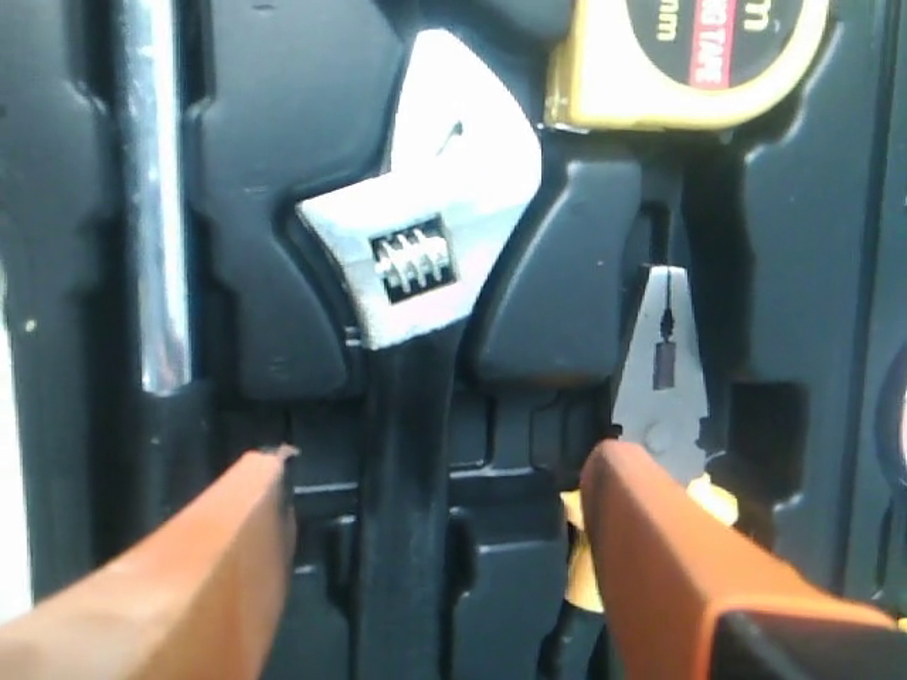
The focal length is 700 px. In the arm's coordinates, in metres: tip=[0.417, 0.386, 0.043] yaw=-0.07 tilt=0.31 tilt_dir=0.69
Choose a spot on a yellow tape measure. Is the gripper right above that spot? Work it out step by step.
Yellow tape measure: at (641, 64)
Going straight down, the gripper lands at: (415, 440)
Offset right in the picture: about 0.045 m
Offset up in the picture: about 0.078 m
Picture right, in the arm's axes = (cos(yaw), sin(yaw)) = (cos(-0.07), sin(-0.07)) = (0.998, -0.070)
Picture up, in the arm's axes = (-sin(yaw), cos(yaw)) = (0.070, 0.998)
Move = offset right * picture right + offset up * picture up = 0.045 * (0.998, -0.070) + 0.078 * (0.070, 0.998) = (0.050, 0.075) m
New position = tip + move = (0.417, 0.386) + (0.050, 0.075) = (0.467, 0.461) m
Distance to move = sqrt(0.050^2 + 0.075^2) = 0.090 m
Lined up (within 0.02 m)? 0.090 >= 0.02, so no
